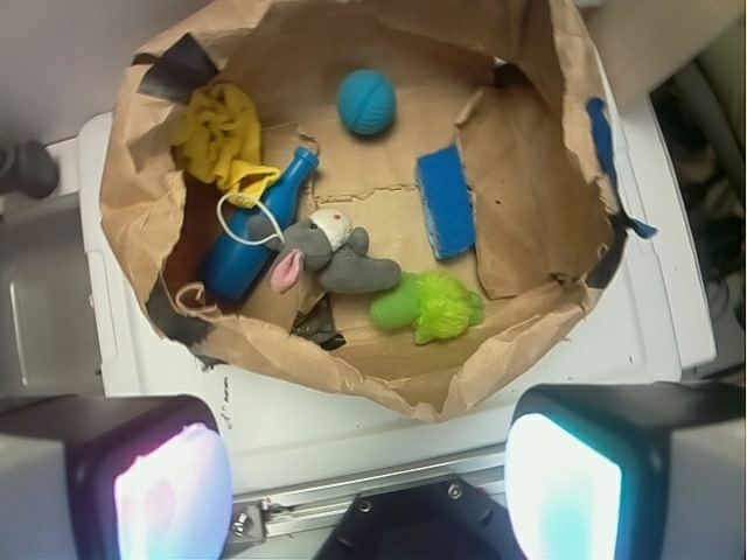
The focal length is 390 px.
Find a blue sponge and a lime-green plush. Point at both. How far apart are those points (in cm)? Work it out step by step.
Blue sponge: at (441, 183), depth ≈ 24.5 cm
Lime-green plush: at (432, 302), depth ≈ 22.7 cm
Offset in the image plane ≈ 7.6 cm
Depth offset = 24.5 − 22.7 = 1.8 cm
Distance = √(offset in the image plane² + depth offset²) = √(7.6² + 1.8²) = 7.8 cm
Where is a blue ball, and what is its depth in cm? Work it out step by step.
Location: (367, 102)
Opposite edges: (366, 70), (366, 134)
Size in pixels = 134 − 70 = 64 px
True size ≈ 3.9 cm
Distance = focal length × true size / size in pixels = 390 × 3.9 / 64 = 23.8 cm
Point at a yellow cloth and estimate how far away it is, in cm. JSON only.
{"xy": [216, 139], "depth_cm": 23.2}
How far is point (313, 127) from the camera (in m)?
0.270
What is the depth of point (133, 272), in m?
0.154
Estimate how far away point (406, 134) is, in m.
0.270
